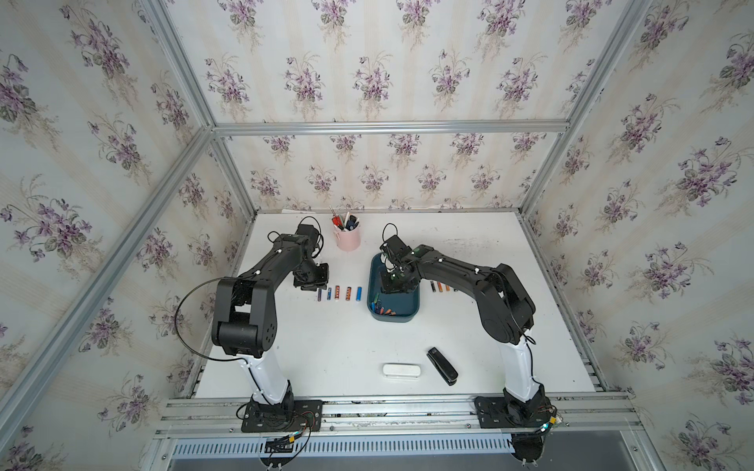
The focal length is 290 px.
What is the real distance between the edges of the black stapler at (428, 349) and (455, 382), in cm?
10.8
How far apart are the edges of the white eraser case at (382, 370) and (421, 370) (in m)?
0.107
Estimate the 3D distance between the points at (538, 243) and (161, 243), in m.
1.304
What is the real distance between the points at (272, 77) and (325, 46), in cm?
18.7
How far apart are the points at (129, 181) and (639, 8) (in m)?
1.310
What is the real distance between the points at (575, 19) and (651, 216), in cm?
55.8
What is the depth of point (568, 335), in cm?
90.1
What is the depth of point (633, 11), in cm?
72.5
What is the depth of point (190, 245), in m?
0.886
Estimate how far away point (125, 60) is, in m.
0.651
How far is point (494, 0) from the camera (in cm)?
74.3
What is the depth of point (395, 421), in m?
0.744
